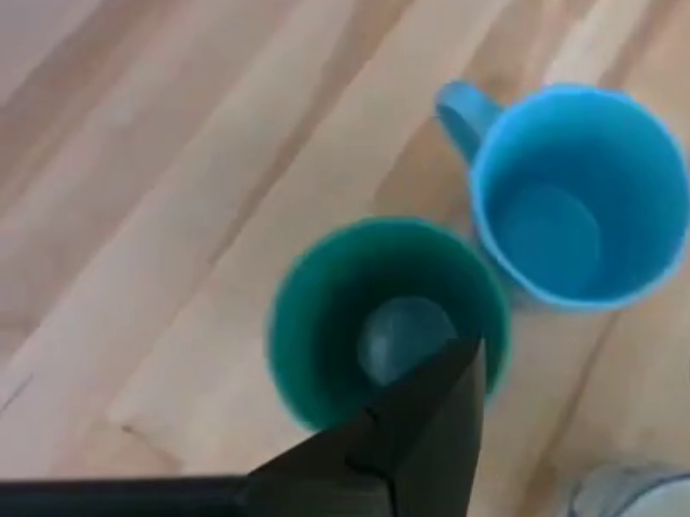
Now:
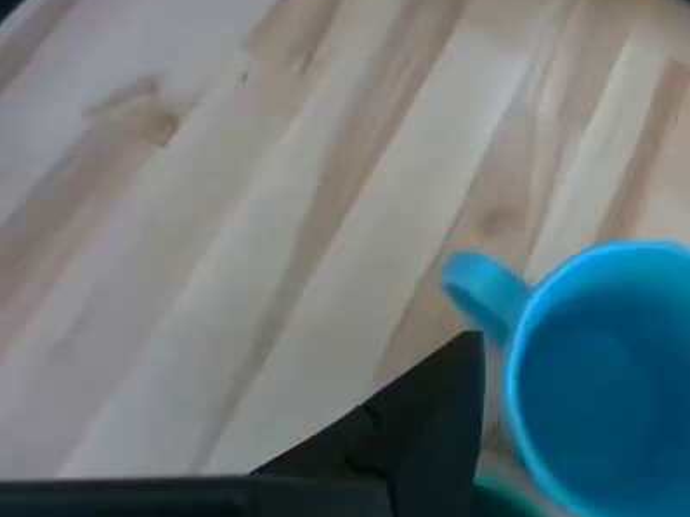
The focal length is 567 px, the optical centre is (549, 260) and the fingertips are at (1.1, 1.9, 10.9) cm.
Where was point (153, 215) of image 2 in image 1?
[203, 36]
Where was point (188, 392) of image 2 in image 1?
[220, 187]
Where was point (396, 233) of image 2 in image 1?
[407, 80]
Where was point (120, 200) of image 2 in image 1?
[177, 18]
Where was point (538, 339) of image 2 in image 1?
[511, 182]
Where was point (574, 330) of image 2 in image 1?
[545, 179]
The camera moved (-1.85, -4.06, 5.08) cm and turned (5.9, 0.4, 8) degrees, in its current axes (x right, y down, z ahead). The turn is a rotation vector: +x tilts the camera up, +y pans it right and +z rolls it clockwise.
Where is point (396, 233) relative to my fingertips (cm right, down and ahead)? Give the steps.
In image 1: (407, 80)
Lens distortion: small
With the camera's turn undone = (407, 80) rotated by (-5.9, -0.4, -8) degrees = (387, 163)
Disparity in y = 163 − 233 = -70 px
Pixels from centre = 163 − 260 = -97 px
Depth = (focal length × move down − pixels from centre × move ahead) / disparity = (567 × (-4.06) − (-97) × 5.08) / (-70) = (-2302.02 − (-492.76)) / (-70) = -1809.26 / (-70) = 25.8 cm
Right of the camera = (x − centre x) × depth / focal length = (396 − 549) × 25.8 / 567 = -7.0 cm
Down from the camera = (y − centre y) × depth / focal length = (233 − 260) × 25.8 / 567 = -1.2 cm
From the fingertips = (right, down, depth) − fingertips = (-7.0, -1.2, 25.8) − (1.1, 1.9, 10.9) = (-8.1, -3.1, 14.9) cm
If I closed now, would that point be between the fingertips? no
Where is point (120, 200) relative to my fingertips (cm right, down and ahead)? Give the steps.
In image 1: (177, 18)
Lens distortion: small
With the camera's turn undone = (177, 18) rotated by (-5.9, -0.4, -8) degrees = (158, 135)
Disparity in y = 135 − 200 = -65 px
Pixels from centre = 135 − 260 = -125 px
Depth = (focal length × move down − pixels from centre × move ahead) / disparity = (567 × (-4.06) − (-125) × 5.08) / (-65) = (-2302.02 − (-635)) / (-65) = -1667.02 / (-65) = 25.6 cm
Right of the camera ≈ -19.7 cm
Down from the camera ≈ -2.7 cm
From the fingertips = (right, down, depth) − fingertips = (-19.7, -2.7, 25.6) − (1.1, 1.9, 10.9) = (-20.8, -4.6, 14.7) cm
If I closed now, would that point be between the fingertips? no
